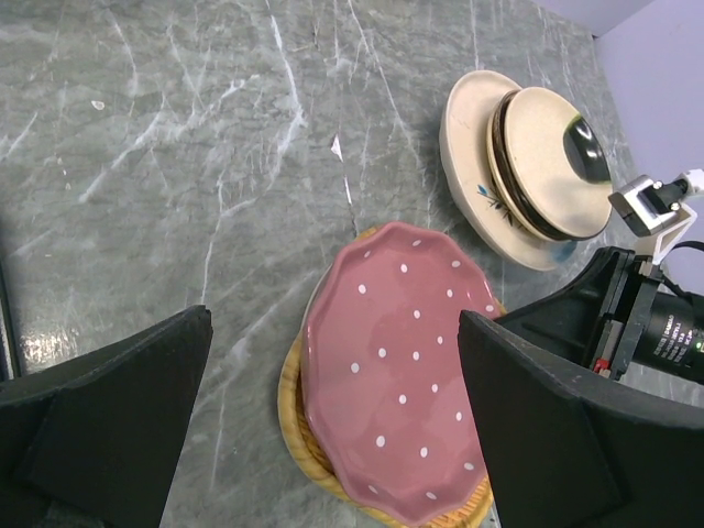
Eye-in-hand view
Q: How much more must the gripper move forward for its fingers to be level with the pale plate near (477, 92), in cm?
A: 31.5 cm.
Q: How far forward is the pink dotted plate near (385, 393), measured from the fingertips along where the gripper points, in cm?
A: 3.6 cm.
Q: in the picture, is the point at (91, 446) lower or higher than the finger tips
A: Lower.
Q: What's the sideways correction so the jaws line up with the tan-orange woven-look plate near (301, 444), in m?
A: Left by 0.023 m.
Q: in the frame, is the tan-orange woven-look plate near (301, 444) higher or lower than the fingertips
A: Lower.
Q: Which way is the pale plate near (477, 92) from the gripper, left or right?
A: Right.
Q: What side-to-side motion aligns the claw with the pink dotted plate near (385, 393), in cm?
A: Right by 2.9 cm.
